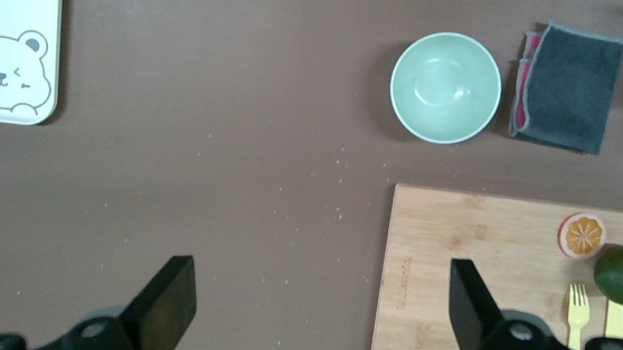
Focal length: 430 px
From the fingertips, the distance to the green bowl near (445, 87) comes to 37.1 cm.
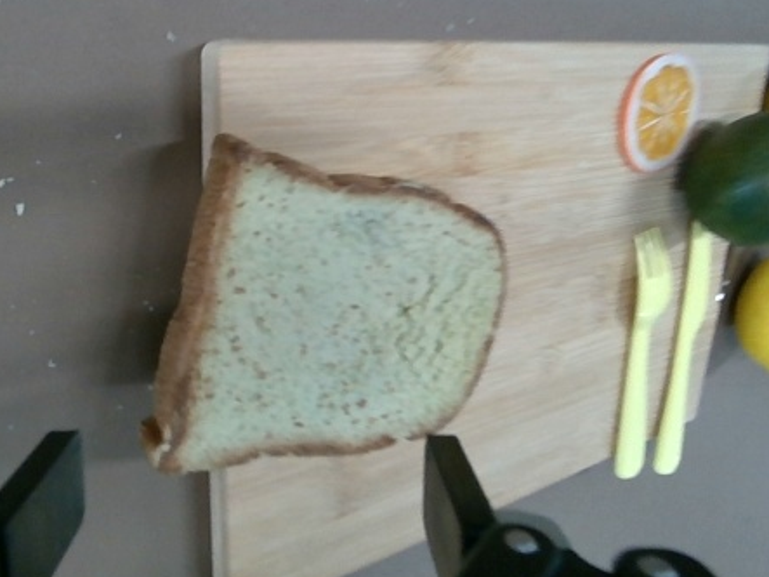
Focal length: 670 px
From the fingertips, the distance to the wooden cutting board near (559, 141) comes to 21.0 cm.
